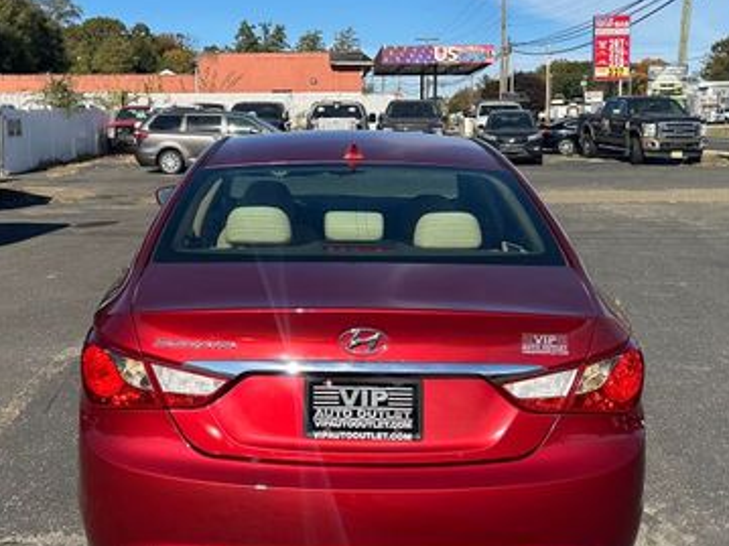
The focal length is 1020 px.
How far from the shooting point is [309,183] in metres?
4.90

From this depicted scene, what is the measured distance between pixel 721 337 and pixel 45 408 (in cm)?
478

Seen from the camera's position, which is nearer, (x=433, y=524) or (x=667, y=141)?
(x=433, y=524)

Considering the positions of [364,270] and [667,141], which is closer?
[364,270]

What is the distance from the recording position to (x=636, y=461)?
9.88 ft

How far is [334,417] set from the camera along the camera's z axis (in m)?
2.85

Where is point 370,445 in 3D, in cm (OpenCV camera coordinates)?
(2, 48, 285)

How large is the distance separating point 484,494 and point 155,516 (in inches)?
36.4

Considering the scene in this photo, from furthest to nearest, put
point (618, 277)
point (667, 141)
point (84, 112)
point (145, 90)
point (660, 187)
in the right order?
point (145, 90) → point (84, 112) → point (667, 141) → point (660, 187) → point (618, 277)

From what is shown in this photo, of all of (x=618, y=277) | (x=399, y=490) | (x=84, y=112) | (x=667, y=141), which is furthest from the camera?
(x=84, y=112)

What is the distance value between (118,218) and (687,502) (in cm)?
1239

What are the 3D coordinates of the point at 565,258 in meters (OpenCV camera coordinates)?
(0.68, -0.05, 3.50)

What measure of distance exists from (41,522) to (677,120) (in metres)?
26.6

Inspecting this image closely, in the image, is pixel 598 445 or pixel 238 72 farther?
pixel 238 72

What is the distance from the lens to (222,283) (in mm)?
3107

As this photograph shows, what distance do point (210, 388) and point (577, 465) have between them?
1056 mm

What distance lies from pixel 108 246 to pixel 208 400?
967cm

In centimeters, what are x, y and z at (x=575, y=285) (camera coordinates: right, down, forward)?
(67, 4, 326)

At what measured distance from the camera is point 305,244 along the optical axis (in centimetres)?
365

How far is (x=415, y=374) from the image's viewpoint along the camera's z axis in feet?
9.29

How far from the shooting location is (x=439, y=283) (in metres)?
3.14

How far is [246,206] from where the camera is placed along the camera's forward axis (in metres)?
3.85

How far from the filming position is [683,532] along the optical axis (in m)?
4.10
